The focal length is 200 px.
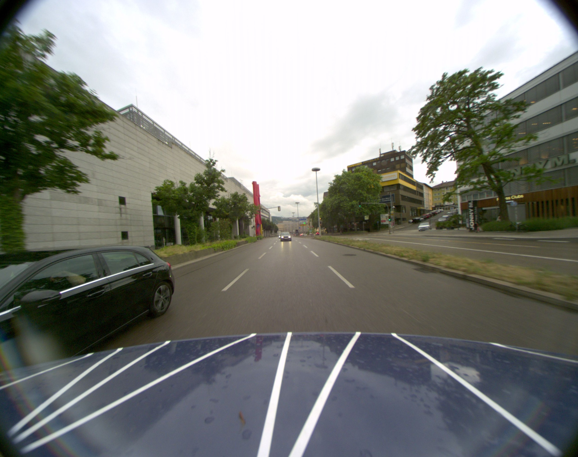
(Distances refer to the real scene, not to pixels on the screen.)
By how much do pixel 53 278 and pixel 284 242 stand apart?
25.7 m

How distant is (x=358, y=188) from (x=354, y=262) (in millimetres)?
50283

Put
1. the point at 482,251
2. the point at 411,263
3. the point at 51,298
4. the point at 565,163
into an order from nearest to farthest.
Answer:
the point at 51,298 → the point at 411,263 → the point at 482,251 → the point at 565,163

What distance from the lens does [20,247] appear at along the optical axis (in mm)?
6988

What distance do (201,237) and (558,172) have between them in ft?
124

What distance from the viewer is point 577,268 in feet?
21.3

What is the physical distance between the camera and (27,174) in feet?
23.0

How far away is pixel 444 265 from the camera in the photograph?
710cm

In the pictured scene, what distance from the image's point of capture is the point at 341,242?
20489mm

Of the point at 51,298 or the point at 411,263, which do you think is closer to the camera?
the point at 51,298

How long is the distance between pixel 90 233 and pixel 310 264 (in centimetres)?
1643

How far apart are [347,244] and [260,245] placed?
32.2 ft

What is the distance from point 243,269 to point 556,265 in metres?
11.5

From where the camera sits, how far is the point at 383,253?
10.9 meters

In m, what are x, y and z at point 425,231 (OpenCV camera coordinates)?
(22.79, 0.03, 34.26)

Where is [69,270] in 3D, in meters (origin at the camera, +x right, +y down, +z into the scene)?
(-2.70, 0.48, 2.49)

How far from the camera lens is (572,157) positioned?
20.3 m

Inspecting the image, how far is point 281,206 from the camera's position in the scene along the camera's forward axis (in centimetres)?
3963

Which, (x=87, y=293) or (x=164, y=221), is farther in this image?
(x=164, y=221)

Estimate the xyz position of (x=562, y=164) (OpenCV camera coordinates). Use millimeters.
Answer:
(28192, -6861, 21038)

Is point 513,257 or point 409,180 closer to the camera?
point 513,257

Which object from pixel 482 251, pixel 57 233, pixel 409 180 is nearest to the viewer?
pixel 482 251

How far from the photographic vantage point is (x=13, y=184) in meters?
6.74
